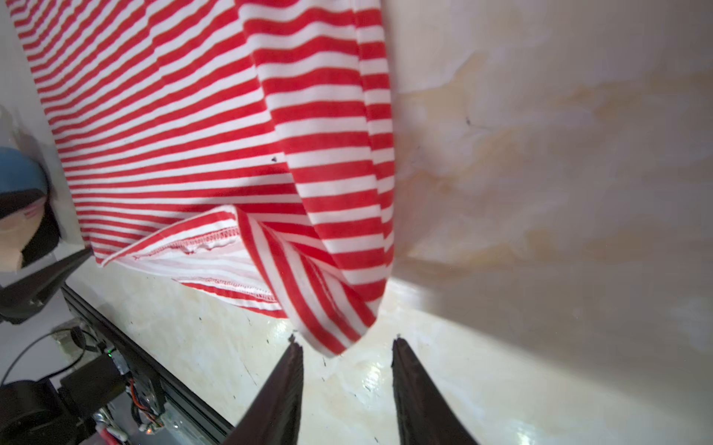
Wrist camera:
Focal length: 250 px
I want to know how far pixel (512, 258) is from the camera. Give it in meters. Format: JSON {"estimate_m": 0.09}
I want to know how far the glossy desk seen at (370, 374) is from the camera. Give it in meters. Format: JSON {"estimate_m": 0.14}
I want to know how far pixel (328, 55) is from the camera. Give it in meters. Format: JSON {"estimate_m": 0.08}
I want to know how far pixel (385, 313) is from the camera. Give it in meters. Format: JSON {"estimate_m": 0.12}
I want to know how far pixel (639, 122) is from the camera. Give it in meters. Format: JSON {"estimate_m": 0.07}
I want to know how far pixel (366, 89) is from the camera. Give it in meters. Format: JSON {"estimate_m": 0.09}
